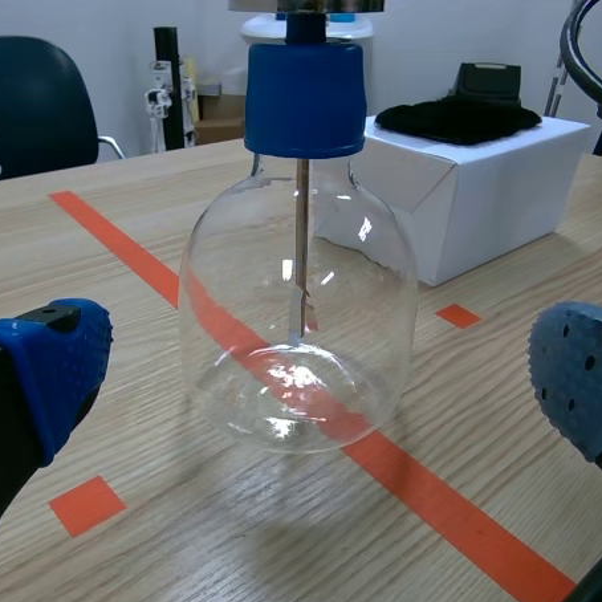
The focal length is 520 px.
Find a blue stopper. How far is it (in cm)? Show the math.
Position in the image: (306, 96)
Opposite edges: (247, 101), (365, 101)
Size in pixels = 365 - 247 = 118 px
True size ~ 3.6 cm
Distance = focal length * true size / size in pixels = 520 * 3.6 / 118 = 15.9 cm
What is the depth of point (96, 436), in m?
0.209
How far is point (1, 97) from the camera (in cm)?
80.6
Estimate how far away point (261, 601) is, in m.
0.154
